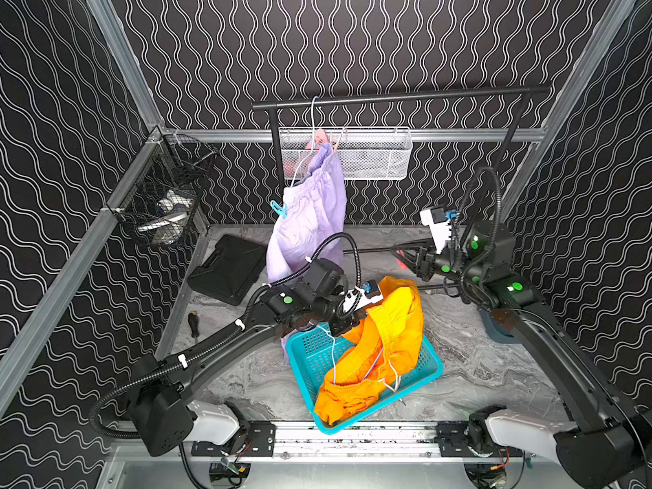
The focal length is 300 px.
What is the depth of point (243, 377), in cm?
85.8
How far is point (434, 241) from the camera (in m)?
0.595
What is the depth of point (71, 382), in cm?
63.5
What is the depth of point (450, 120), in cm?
94.8
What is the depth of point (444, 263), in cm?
59.6
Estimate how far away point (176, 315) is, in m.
1.031
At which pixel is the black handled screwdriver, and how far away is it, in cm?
(193, 318), 95.9 cm
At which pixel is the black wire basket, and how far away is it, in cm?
(159, 206), 85.8 cm
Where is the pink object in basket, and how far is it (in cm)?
(320, 137), 90.1 cm
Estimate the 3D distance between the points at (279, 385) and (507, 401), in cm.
62.6
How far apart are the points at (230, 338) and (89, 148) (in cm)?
57.3
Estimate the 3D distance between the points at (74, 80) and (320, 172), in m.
0.546
